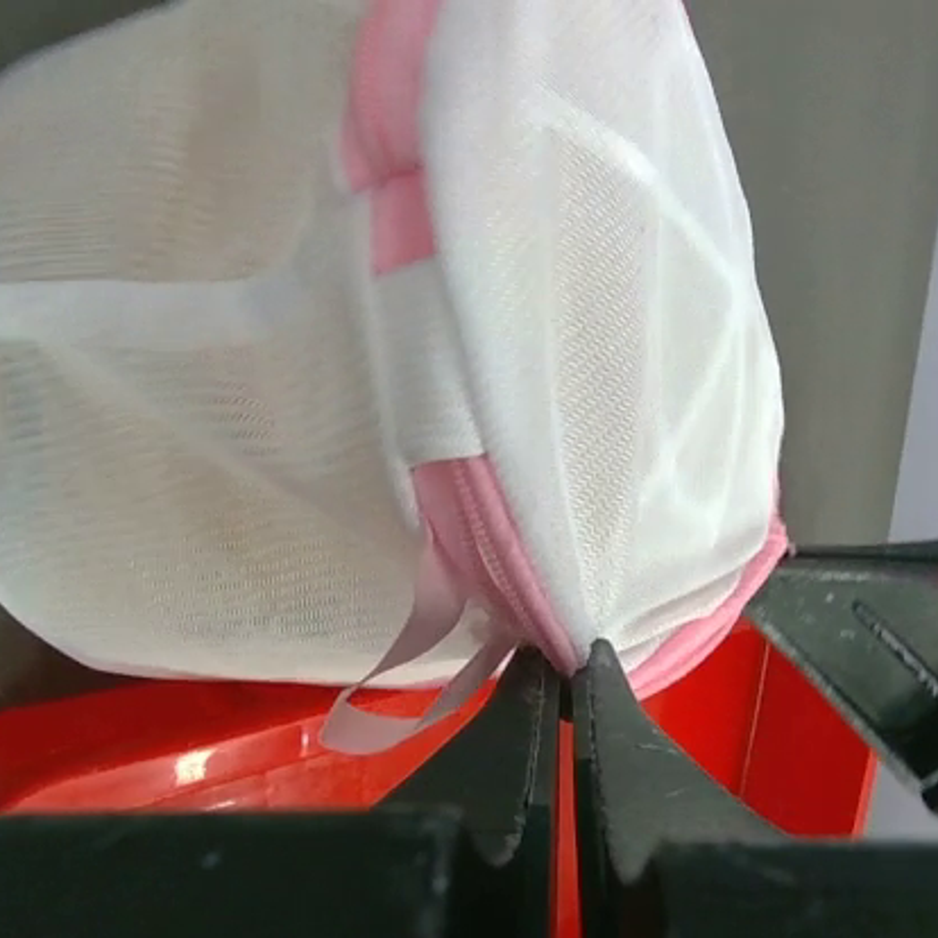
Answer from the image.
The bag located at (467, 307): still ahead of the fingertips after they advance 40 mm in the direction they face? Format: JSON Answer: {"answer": false}
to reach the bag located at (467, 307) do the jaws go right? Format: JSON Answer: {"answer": false}
